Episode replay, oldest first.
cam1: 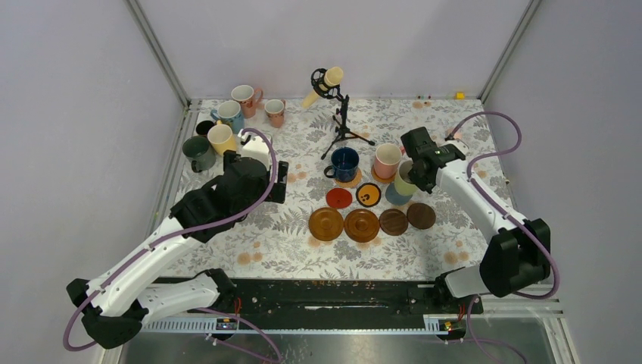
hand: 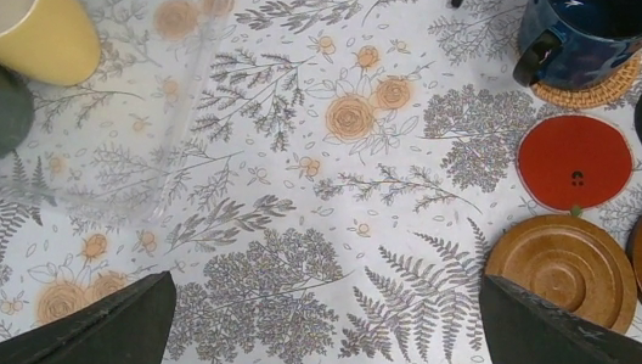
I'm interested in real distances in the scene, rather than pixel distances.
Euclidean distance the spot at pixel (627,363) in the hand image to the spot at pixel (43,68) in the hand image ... 446 mm
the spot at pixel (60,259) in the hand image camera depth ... 429 mm
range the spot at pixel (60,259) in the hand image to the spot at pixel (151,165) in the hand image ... 107 mm
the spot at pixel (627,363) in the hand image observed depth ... 81 mm
